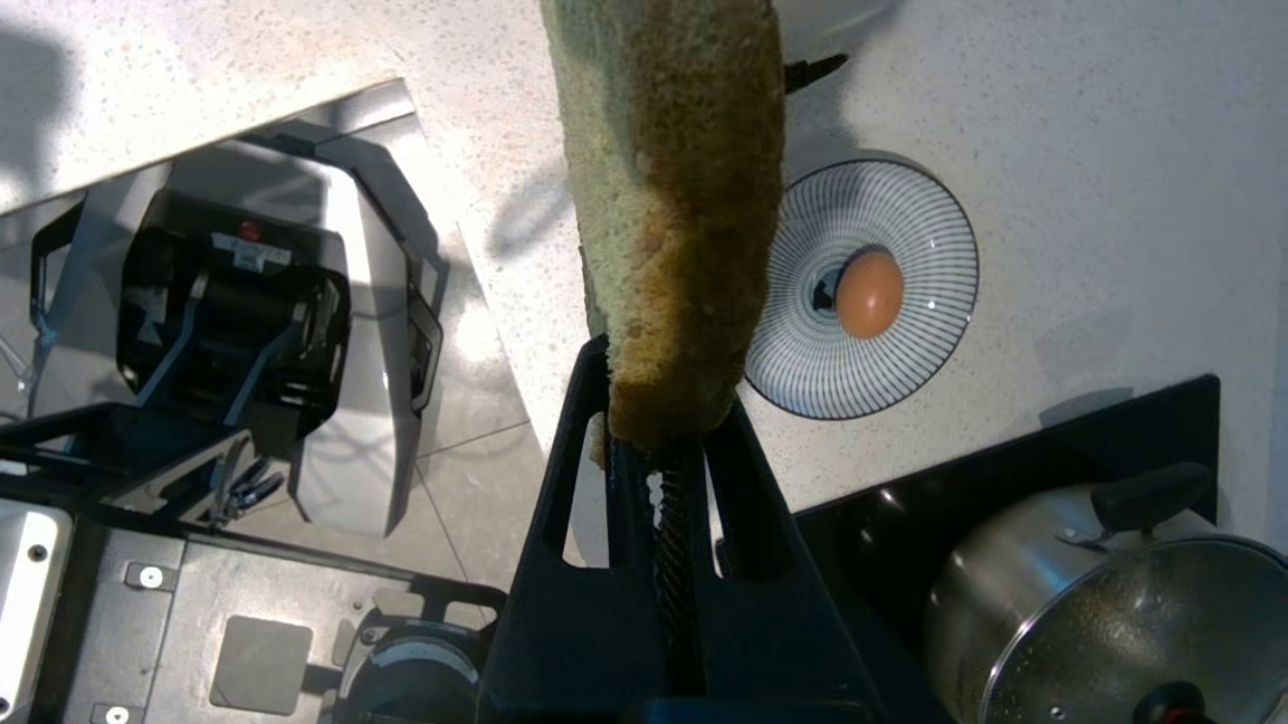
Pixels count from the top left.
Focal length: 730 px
Before the grasp: does the egg fit within a 4.2 inches grip aperture? Reply YES or NO.
YES
What's the distance from my viewpoint to the egg, in inches? A rough figure will do. Write numbers in words.
eighteen inches
